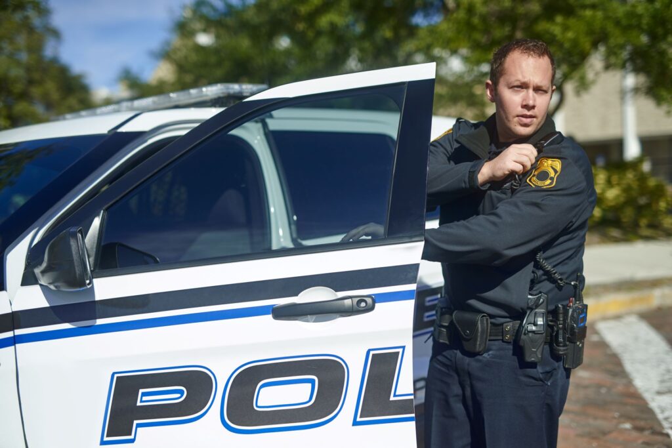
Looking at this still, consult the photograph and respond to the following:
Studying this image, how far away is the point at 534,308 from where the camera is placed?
190cm

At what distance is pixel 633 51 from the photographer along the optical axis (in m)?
8.02

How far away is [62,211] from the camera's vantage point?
6.76 feet

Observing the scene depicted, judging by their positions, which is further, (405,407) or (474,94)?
(474,94)

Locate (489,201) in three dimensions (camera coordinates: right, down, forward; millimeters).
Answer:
(462, -67, 1921)

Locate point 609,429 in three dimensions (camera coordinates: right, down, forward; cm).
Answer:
(150, 113, 351)

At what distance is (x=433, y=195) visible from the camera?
1999 mm

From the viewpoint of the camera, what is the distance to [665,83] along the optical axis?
26.3ft

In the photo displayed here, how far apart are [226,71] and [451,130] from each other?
14477 millimetres

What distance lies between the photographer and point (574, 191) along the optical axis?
5.99ft

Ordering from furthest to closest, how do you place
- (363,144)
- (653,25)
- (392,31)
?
(392,31) > (653,25) > (363,144)

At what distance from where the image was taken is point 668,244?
9.28m

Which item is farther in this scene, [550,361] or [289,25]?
[289,25]

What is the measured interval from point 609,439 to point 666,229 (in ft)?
26.3

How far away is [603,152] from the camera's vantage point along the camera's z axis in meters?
32.2

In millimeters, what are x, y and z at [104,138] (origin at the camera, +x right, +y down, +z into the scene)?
(-873, -324, 2416)

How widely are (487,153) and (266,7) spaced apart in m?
11.0

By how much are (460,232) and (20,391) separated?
4.45 feet

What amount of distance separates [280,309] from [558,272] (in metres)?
0.84

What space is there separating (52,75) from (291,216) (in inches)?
730

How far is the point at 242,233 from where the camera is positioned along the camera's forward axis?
3.13 m

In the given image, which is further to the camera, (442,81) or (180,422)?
(442,81)

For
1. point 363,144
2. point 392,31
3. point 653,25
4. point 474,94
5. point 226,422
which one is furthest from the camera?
point 474,94
